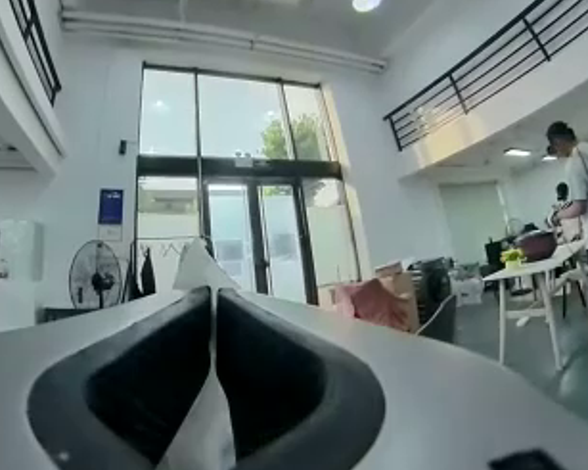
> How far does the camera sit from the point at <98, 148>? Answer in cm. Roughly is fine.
It's 304 cm away.
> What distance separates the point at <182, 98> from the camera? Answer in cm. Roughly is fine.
396 cm from the camera.
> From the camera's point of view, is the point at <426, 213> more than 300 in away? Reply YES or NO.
NO.
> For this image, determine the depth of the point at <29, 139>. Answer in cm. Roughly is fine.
The point at <29, 139> sits about 184 cm away.
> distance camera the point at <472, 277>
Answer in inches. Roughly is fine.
196 in from the camera.
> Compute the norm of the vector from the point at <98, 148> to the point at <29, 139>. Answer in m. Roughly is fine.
It's about 1.24 m.
